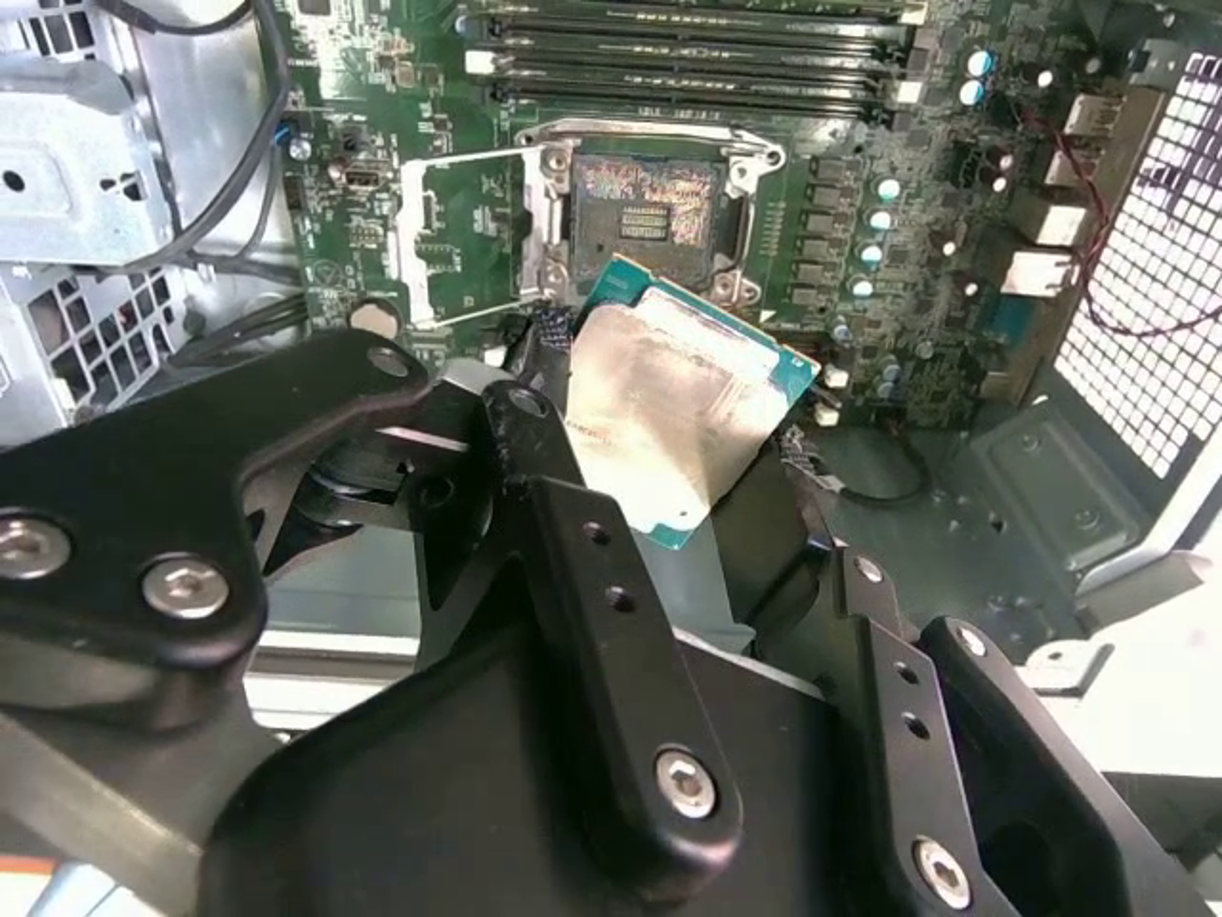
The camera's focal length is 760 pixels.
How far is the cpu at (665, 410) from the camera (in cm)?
15.0
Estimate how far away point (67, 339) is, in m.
0.270
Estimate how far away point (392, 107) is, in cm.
28.1
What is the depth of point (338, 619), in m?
0.236
